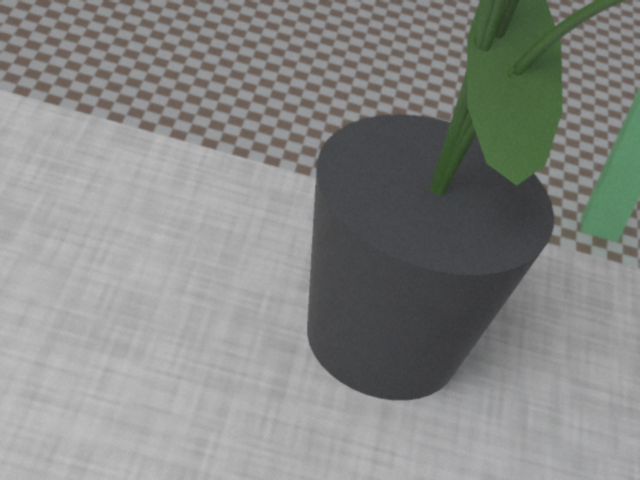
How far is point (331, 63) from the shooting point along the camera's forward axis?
2244 millimetres

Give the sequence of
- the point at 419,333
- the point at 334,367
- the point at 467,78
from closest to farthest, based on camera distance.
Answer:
the point at 467,78, the point at 419,333, the point at 334,367

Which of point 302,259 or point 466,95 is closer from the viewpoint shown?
point 466,95

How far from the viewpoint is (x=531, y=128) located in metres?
0.414

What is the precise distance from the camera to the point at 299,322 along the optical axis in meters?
0.504

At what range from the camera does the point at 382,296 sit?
0.442 metres

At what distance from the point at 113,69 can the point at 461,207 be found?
170.7 centimetres

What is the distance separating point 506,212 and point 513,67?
6.0 cm

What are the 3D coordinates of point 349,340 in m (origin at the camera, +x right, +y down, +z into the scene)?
(0.010, 0.035, 0.467)

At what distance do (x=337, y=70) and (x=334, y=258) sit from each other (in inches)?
71.13

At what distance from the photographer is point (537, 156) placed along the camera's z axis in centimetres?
41.3

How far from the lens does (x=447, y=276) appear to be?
428 millimetres

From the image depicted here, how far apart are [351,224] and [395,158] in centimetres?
4.2

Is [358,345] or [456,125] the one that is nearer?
[456,125]

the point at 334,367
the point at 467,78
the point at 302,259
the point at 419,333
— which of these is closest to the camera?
the point at 467,78

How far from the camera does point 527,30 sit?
0.418 m

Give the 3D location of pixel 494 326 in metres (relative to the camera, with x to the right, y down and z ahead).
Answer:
(0.068, 0.034, 0.525)

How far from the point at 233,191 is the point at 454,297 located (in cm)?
14.4

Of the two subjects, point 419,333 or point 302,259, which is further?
point 302,259

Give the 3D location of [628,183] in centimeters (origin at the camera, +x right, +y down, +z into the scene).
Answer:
(44.9, -8.2, 197.2)

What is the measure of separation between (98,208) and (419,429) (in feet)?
0.502

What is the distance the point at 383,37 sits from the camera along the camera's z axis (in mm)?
2339

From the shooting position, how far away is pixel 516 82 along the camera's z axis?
415 mm
